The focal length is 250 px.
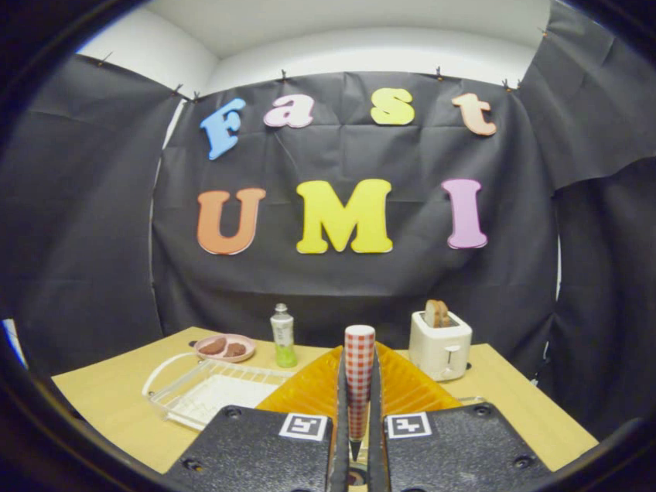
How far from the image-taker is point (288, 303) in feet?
2.939

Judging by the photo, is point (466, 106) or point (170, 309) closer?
point (466, 106)

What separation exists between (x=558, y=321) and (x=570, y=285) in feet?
0.580

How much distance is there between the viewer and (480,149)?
79.3cm

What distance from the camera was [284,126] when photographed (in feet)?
3.162

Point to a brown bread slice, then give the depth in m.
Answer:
(432,314), 0.581 m

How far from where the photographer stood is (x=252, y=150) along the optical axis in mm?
972

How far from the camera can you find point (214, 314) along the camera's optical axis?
3.073 feet

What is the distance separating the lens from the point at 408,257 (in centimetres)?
83.4

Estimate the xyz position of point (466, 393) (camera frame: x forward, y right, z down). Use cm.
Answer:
(39.9, 29.9, 38.7)

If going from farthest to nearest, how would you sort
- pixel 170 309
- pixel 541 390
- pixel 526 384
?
pixel 170 309
pixel 541 390
pixel 526 384

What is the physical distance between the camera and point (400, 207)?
85.9 centimetres

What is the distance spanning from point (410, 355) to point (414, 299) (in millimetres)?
240

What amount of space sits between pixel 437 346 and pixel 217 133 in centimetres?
129.1

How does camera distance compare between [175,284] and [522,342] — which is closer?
[522,342]

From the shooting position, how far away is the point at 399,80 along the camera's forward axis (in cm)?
89.0

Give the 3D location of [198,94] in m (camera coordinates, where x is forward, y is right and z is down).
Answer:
(1.073, -0.837, -1.043)

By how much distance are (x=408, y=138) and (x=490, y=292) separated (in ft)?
2.472
